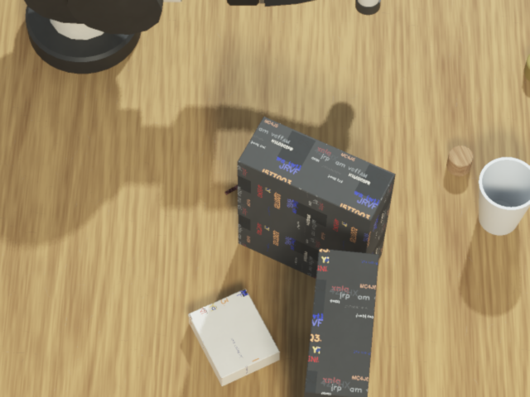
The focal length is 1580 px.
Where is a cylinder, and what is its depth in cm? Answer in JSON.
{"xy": [460, 160], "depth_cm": 185.6}
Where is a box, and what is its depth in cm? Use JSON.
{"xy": [308, 198], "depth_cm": 165.1}
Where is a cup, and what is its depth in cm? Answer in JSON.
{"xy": [504, 192], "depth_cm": 184.1}
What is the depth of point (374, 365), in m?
1.76
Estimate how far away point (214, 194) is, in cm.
186.0
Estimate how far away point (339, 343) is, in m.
1.55
